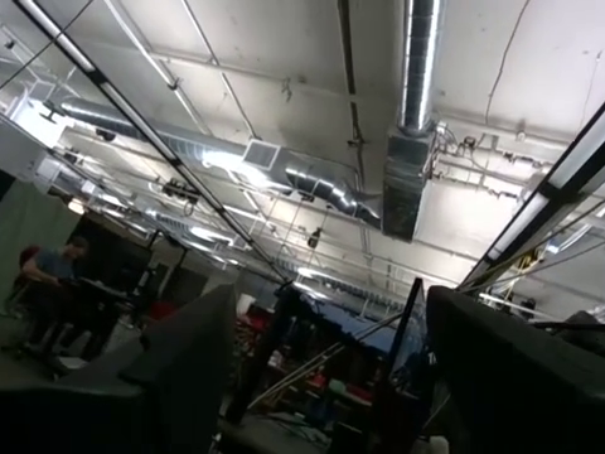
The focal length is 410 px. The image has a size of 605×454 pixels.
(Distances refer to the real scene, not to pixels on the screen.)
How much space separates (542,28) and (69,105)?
12.083 ft

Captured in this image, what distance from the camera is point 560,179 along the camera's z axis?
5.024 ft

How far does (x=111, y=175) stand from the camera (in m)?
4.730

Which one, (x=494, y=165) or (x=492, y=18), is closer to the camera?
(x=492, y=18)

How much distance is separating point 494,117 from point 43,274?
3499 mm

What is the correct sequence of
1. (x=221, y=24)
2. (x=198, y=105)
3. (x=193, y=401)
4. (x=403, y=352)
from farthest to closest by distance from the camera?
(x=198, y=105)
(x=221, y=24)
(x=403, y=352)
(x=193, y=401)

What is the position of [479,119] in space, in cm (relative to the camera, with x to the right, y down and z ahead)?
(102.0, -62.2, 235.2)

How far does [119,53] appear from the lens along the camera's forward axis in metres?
3.118

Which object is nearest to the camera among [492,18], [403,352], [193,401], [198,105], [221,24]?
[193,401]

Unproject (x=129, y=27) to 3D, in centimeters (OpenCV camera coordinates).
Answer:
(-119.7, -138.0, 277.5)

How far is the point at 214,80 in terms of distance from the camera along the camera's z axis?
9.820ft

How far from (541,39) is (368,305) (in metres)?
3.497

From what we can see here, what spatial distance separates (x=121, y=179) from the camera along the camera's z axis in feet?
15.584

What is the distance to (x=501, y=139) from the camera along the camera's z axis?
2410mm

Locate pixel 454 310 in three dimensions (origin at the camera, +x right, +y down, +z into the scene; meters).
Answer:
(0.034, 0.018, 0.090)

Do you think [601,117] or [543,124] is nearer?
[601,117]

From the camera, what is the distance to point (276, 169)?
322.3 cm

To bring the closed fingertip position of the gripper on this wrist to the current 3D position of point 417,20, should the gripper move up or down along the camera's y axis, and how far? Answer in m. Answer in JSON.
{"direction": "up", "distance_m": 0.853}

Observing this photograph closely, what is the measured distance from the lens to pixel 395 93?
2.476 m

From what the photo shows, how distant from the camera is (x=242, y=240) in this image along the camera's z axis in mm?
4988

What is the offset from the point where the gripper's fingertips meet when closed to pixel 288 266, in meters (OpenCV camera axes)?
(-0.191, 0.476, 4.993)

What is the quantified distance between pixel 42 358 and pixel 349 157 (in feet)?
9.534

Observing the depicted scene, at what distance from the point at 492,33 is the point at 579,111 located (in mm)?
618

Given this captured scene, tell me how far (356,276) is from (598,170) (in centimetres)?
376.0

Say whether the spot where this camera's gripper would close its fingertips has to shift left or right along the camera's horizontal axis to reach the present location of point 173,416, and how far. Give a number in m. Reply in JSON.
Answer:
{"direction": "left", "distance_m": 0.029}

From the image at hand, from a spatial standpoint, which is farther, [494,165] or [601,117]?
[494,165]

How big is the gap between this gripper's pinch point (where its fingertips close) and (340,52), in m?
2.455
